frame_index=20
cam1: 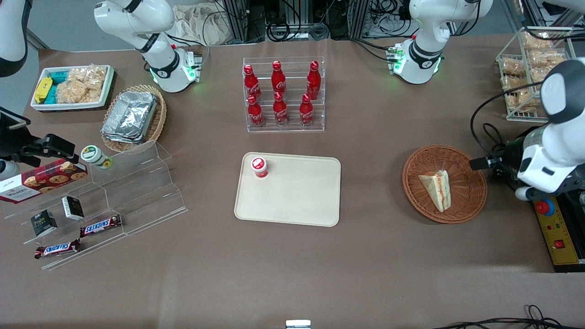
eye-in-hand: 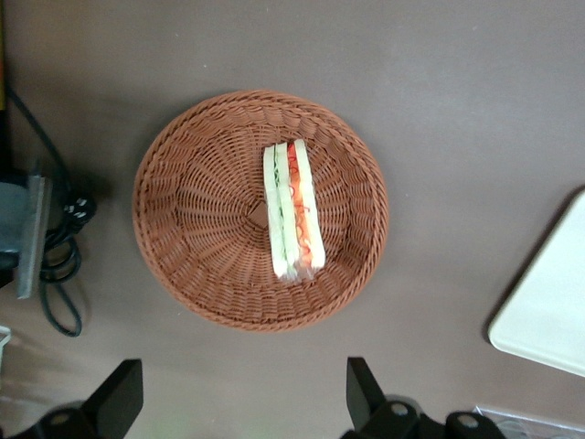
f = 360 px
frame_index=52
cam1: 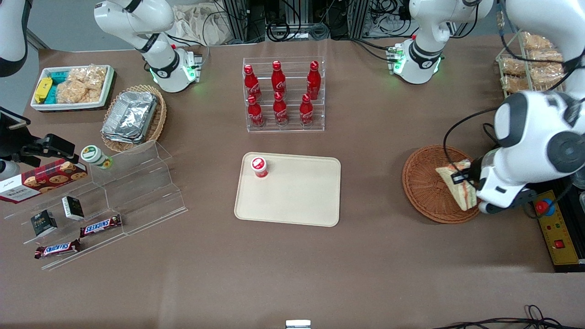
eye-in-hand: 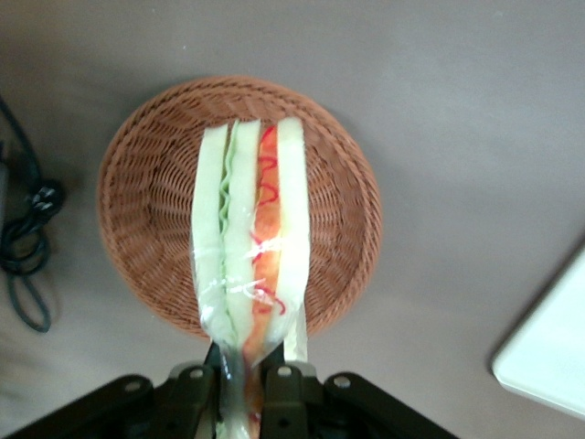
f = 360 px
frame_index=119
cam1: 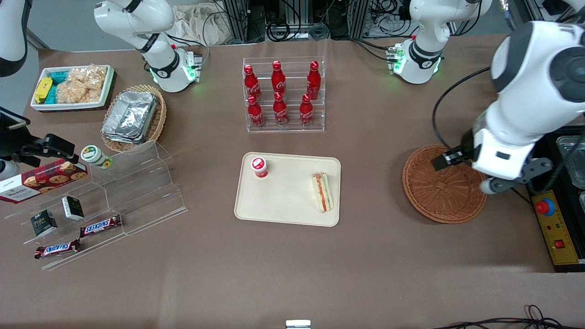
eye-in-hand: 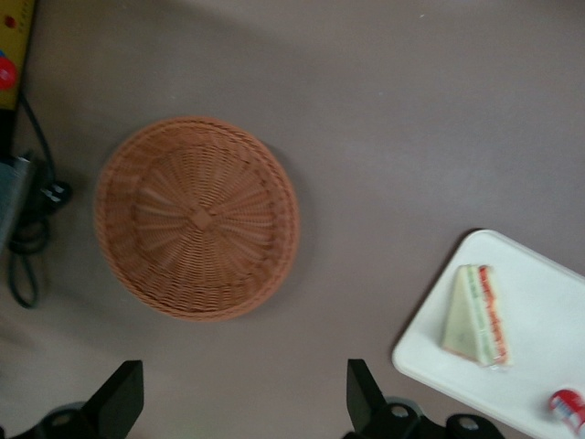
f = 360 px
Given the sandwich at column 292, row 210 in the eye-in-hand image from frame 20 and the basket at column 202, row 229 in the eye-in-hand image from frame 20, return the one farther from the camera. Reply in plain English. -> Of the sandwich at column 292, row 210 in the eye-in-hand image from frame 20 and the basket at column 202, row 229 in the eye-in-hand image from frame 20, the camera is farther from the basket.
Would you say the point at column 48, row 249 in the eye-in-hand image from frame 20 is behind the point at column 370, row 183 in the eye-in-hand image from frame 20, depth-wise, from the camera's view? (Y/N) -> Y
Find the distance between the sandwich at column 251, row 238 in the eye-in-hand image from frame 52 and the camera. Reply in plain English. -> The distance between the lens and the sandwich at column 251, row 238 in the eye-in-hand image from frame 52 is 12.3 cm.
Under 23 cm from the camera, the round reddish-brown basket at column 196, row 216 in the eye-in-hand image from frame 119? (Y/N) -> N
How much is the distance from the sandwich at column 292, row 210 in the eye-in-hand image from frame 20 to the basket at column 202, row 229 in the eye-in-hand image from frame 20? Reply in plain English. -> The distance separating the sandwich at column 292, row 210 in the eye-in-hand image from frame 20 and the basket at column 202, row 229 in the eye-in-hand image from frame 20 is roughly 14.8 cm.
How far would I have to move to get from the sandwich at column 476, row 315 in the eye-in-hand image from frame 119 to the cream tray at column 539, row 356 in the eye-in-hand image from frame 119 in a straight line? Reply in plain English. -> The sandwich at column 476, row 315 in the eye-in-hand image from frame 119 and the cream tray at column 539, row 356 in the eye-in-hand image from frame 119 are 16.5 cm apart.
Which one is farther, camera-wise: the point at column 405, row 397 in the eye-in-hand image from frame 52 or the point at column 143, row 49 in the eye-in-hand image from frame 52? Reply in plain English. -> Of the point at column 405, row 397 in the eye-in-hand image from frame 52 and the point at column 143, row 49 in the eye-in-hand image from frame 52, the one with the larger depth is the point at column 405, row 397 in the eye-in-hand image from frame 52.
